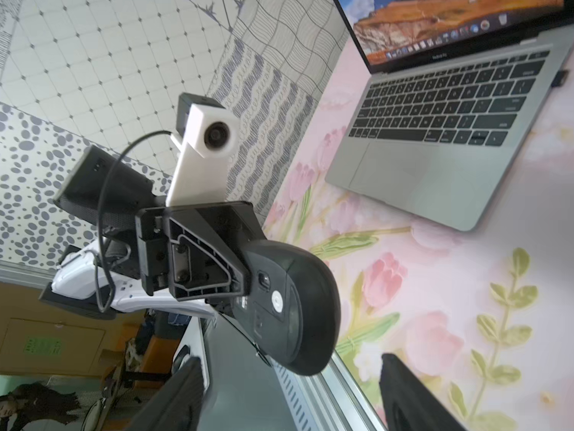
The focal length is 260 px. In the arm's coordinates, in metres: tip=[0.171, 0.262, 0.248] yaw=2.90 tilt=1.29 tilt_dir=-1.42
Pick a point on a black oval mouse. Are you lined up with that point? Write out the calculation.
Black oval mouse: at (295, 309)
Going straight down, the gripper lands at: (520, 403)
Error right in the image ≈ -0.008 m
Error up in the image ≈ 0.026 m
Image right, in the arm's axes = (cos(yaw), sin(yaw)) = (cos(2.90), sin(2.90)) = (-0.971, 0.239)
Image up, in the arm's axes = (-sin(yaw), cos(yaw)) = (-0.239, -0.971)
Move = error right × image right + error up × image up = -0.008 × (-0.971, 0.239) + 0.026 × (-0.239, -0.971) = (0.002, -0.027) m
Goal = tip + move = (0.171, 0.262) + (0.002, -0.027) = (0.173, 0.235) m
Length of the move = √(0.002² + (-0.027)²) = 0.027 m
Lined up (within 0.02 m)? 0.027 ≥ 0.02, so no
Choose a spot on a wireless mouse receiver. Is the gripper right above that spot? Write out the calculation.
Wireless mouse receiver: at (561, 77)
Going straight down, the gripper lands at: (520, 403)
Error right in the image ≈ 0.149 m
Error up in the image ≈ 0.246 m
Image right, in the arm's axes = (cos(yaw), sin(yaw)) = (cos(2.90), sin(2.90)) = (-0.971, 0.239)
Image up, in the arm's axes = (-sin(yaw), cos(yaw)) = (-0.239, -0.971)
Move = error right × image right + error up × image up = 0.149 × (-0.971, 0.239) + 0.246 × (-0.239, -0.971) = (-0.203, -0.203) m
Goal = tip + move = (0.171, 0.262) + (-0.203, -0.203) = (-0.032, 0.059) m
Length of the move = √((-0.203)² + (-0.203)²) = 0.287 m
Lined up (within 0.02 m)? 0.287 ≥ 0.02, so no
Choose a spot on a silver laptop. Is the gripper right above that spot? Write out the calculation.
Silver laptop: at (422, 175)
Going straight down, the gripper lands at: (520, 403)
Error right in the image ≈ -0.001 m
Error up in the image ≈ 0.242 m
Image right, in the arm's axes = (cos(yaw), sin(yaw)) = (cos(2.90), sin(2.90)) = (-0.971, 0.239)
Image up, in the arm's axes = (-sin(yaw), cos(yaw)) = (-0.239, -0.971)
Move = error right × image right + error up × image up = -0.001 × (-0.971, 0.239) + 0.242 × (-0.239, -0.971) = (-0.057, -0.235) m
Goal = tip + move = (0.171, 0.262) + (-0.057, -0.235) = (0.114, 0.027) m
Length of the move = √((-0.057)² + (-0.235)²) = 0.242 m
Lined up (within 0.02 m)? 0.242 ≥ 0.02, so no
